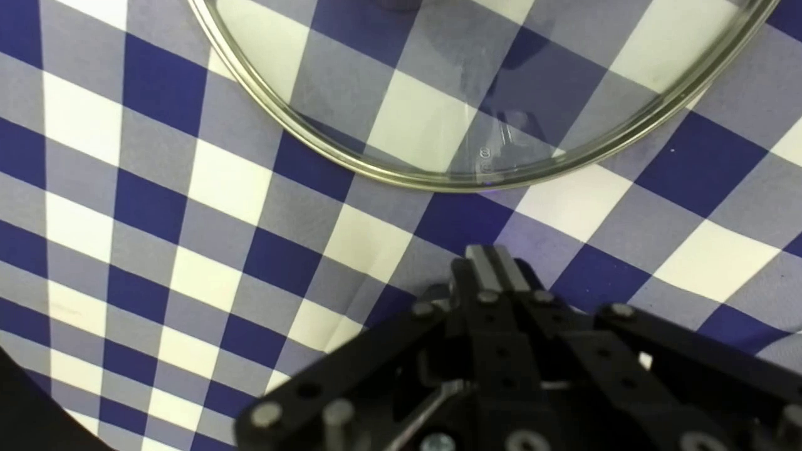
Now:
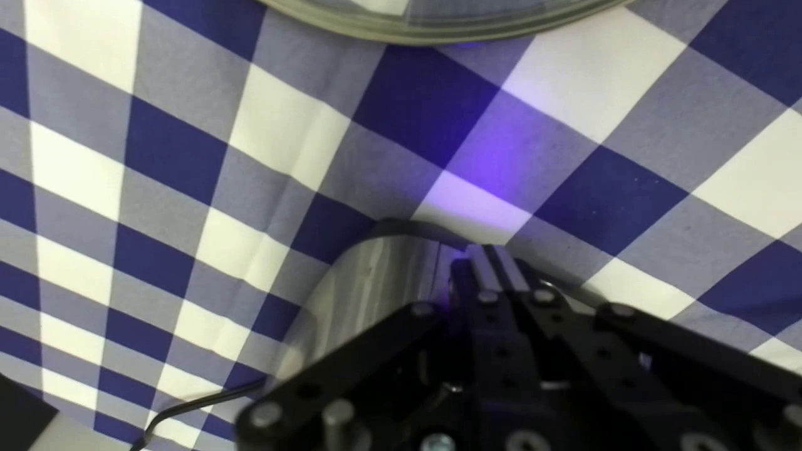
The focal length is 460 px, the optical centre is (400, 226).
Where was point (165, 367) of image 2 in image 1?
hidden
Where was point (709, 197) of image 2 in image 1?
[666, 277]
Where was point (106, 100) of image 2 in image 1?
[237, 229]
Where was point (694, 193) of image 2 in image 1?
[655, 275]
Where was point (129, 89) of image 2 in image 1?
[254, 222]
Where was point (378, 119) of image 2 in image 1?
[431, 234]
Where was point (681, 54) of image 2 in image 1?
[630, 187]
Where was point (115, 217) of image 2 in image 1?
[228, 308]
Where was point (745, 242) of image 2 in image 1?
[700, 306]
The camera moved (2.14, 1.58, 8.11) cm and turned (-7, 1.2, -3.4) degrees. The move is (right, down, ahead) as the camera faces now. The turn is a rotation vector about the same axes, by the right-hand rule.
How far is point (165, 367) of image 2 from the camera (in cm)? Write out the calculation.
In image 1: hidden, so can't triangulate
Estimated depth ≈ 32.5 cm
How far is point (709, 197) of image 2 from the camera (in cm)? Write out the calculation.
In image 1: (666, 277)
Lens distortion: small
Corrected for the turn = (666, 277) rotated by (7, -1.2, 3.4) degrees = (649, 235)
Parallax in x = 649 − 709 = -60 px
Pixels from centre = 649 − 400 = 249 px
Depth = (focal length × move right − pixels from centre × move ahead) ÷ parallax = (460 × 2.14 − 249 × 8.11) ÷ (-60) = (984.4 − 2019.39) ÷ (-60) = -1034.99 ÷ (-60) = 17.2 cm
